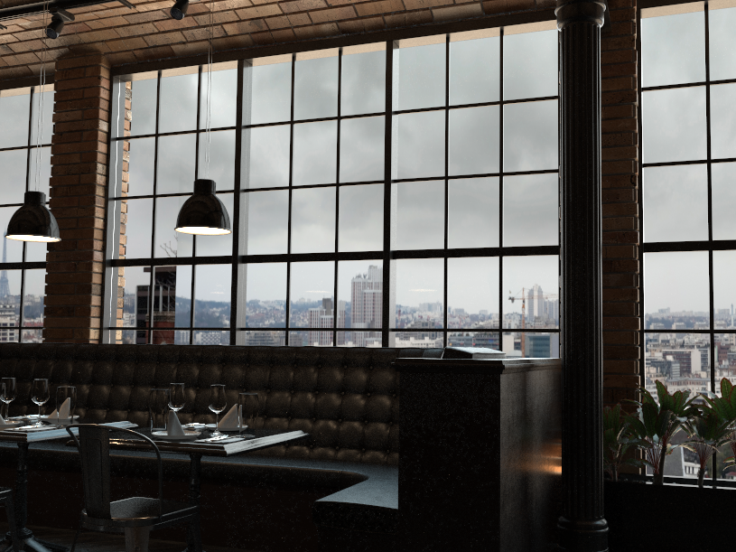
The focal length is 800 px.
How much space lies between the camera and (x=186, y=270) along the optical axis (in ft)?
20.9

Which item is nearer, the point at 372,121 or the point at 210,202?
the point at 210,202

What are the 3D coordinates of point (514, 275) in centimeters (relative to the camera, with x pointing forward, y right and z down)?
(543, 99, -1)

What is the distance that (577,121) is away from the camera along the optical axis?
4.05m

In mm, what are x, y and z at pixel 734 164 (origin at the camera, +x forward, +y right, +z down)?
(5006, 2297, -696)

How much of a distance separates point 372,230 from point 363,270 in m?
0.30

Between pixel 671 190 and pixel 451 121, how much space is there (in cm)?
157

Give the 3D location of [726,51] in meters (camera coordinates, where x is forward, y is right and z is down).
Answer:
(5.09, 2.28, -1.42)

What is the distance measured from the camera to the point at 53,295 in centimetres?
656

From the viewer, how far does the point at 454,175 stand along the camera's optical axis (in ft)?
18.5

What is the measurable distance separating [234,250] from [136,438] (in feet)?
8.43

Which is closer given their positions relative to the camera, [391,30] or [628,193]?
[628,193]

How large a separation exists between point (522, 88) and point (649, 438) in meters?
2.48

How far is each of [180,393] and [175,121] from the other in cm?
313

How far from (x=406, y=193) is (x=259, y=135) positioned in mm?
1317

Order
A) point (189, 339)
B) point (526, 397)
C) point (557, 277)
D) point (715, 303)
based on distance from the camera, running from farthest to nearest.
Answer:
point (189, 339), point (557, 277), point (715, 303), point (526, 397)

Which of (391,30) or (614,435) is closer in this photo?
(614,435)

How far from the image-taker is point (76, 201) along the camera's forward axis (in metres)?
6.56

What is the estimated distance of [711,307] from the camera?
4966mm

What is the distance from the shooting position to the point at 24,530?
171 inches

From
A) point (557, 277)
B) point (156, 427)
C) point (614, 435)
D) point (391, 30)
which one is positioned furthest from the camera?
point (391, 30)

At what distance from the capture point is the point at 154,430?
413 cm

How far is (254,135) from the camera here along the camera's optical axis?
20.5 feet
